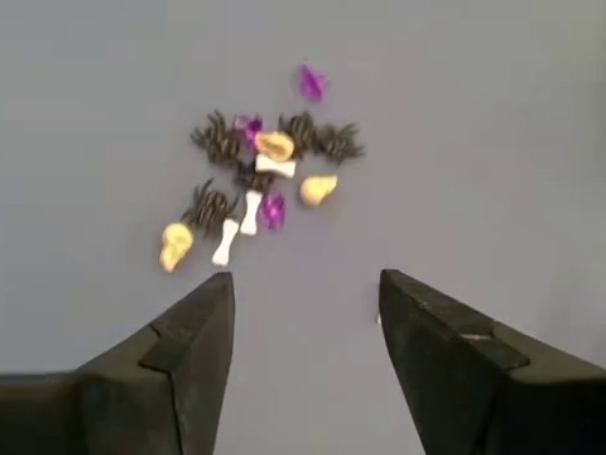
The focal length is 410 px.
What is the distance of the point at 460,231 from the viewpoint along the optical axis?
28.8 centimetres

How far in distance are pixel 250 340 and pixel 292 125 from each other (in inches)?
5.14

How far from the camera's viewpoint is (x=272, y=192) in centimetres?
24.3

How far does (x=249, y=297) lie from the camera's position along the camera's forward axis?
22.7 centimetres

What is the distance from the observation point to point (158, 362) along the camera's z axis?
6.0 centimetres

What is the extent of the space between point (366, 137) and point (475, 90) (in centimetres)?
10.6

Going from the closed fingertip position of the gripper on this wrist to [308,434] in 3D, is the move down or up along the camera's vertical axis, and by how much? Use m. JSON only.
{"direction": "down", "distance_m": 0.094}

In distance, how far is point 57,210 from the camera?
199 millimetres

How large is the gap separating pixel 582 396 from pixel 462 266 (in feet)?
0.811

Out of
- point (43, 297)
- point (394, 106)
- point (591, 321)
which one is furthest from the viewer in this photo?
point (591, 321)

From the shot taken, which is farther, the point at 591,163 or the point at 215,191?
the point at 591,163

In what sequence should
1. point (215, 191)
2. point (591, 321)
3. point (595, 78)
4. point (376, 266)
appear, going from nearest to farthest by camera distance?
point (215, 191), point (376, 266), point (591, 321), point (595, 78)

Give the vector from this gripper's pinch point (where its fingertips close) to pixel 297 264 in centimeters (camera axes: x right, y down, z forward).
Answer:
(-0.5, 0.3, 13.1)

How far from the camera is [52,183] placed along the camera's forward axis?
200 mm

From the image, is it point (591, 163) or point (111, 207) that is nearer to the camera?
point (111, 207)

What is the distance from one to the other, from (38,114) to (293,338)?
183 mm

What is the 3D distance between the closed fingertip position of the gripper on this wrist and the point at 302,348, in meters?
0.132

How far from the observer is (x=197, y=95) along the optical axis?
238mm

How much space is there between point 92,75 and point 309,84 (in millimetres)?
130

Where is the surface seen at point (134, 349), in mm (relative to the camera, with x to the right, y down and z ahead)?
(-27, 20, 63)

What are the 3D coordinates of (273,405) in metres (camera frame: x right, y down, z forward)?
(-0.016, 0.096, 0.220)

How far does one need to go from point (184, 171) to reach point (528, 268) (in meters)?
0.246

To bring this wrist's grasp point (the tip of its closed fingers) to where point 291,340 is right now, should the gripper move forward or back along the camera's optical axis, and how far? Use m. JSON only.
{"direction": "forward", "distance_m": 0.121}

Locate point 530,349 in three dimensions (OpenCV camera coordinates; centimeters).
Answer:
(3.6, 1.9, 6.8)

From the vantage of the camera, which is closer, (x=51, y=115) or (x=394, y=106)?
(x=51, y=115)

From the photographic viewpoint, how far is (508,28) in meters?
0.346

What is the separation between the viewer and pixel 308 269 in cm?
24.3
